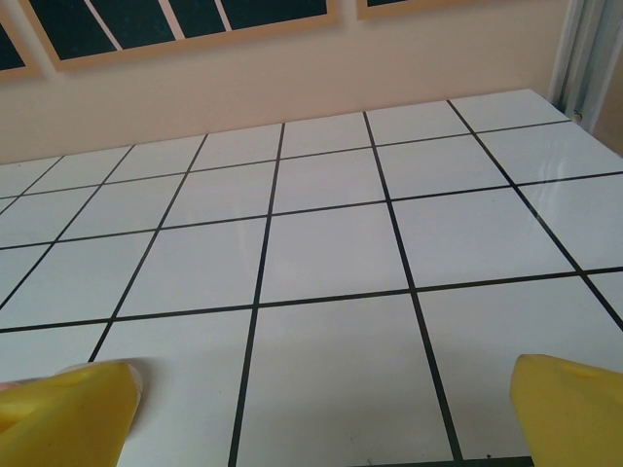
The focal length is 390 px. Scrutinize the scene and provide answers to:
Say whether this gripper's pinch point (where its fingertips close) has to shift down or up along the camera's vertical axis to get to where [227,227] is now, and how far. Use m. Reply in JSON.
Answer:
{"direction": "up", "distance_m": 0.043}

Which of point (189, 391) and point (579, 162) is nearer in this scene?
point (189, 391)

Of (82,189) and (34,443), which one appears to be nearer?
(34,443)

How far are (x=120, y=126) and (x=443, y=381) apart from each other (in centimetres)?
47.8

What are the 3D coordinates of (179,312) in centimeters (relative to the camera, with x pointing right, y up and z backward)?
(-8.7, -5.0, -25.4)

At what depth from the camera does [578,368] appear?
0.261 feet

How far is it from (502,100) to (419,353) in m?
0.356

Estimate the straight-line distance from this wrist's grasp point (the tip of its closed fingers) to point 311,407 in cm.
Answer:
10.9

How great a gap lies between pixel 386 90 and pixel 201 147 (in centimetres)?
23.1

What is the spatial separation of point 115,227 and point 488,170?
336 mm

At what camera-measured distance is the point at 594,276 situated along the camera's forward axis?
225mm

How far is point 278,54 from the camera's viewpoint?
433 millimetres

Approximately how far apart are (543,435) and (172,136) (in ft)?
1.647

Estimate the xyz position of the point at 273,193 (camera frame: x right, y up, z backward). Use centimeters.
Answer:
(-3.5, 4.1, -35.4)

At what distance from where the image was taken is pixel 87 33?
1.379 ft

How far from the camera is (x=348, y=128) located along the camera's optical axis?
437 mm

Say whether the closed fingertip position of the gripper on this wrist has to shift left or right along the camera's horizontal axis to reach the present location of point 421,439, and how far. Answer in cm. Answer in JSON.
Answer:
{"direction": "right", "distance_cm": 4.8}

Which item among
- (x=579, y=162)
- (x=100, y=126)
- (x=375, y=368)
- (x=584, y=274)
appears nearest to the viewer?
(x=375, y=368)

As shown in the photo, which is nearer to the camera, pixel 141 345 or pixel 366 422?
pixel 366 422

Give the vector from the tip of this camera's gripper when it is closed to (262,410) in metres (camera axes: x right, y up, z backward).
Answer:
(-0.027, -0.052, -0.099)

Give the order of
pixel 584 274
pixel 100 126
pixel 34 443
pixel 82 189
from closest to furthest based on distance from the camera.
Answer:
1. pixel 34 443
2. pixel 584 274
3. pixel 82 189
4. pixel 100 126

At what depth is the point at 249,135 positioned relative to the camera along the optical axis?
18.27 inches

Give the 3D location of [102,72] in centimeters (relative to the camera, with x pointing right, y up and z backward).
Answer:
(-24.4, 19.3, -44.6)

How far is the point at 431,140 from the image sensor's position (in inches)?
15.22

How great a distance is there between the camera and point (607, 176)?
0.298m

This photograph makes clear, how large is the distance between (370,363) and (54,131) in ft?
1.658

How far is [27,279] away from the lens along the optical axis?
30.8 cm
